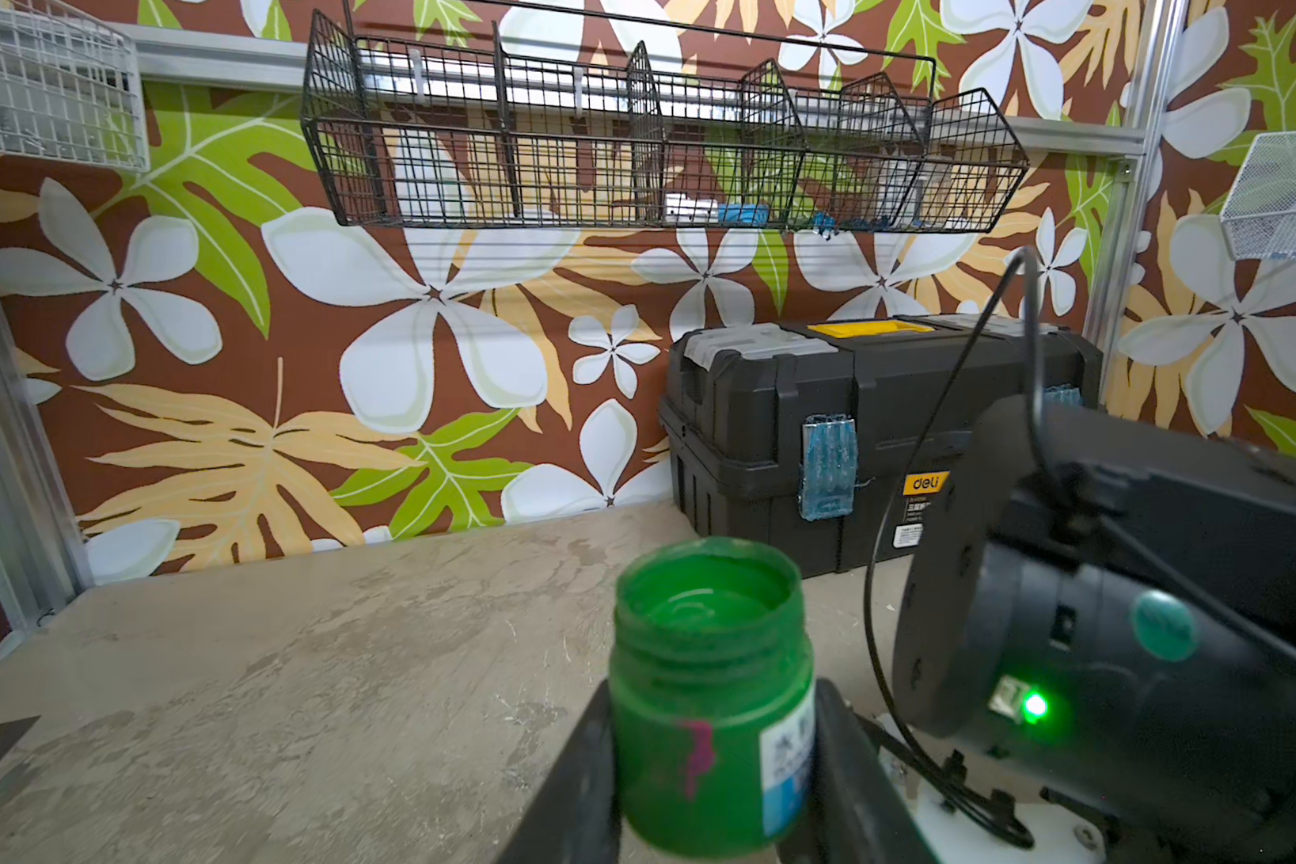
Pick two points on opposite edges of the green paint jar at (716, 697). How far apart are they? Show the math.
Actual span ≈ 2.8 cm
Edges: (612, 706), (813, 689)
Span in the image = sqrt((813 - 612)^2 + (706 - 689)^2) = 202 px
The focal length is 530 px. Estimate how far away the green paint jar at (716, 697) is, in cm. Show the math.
Depth = focal length * actual span / span in the image = 530 * 2.8 / 202 = 7.3 cm
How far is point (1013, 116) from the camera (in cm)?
64.2
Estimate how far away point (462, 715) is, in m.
0.331
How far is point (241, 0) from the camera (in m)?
0.412
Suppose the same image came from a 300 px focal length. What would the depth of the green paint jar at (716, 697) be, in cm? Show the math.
Depth = focal length * actual span / span in the image = 300 * 2.8 / 202 = 4.2 cm
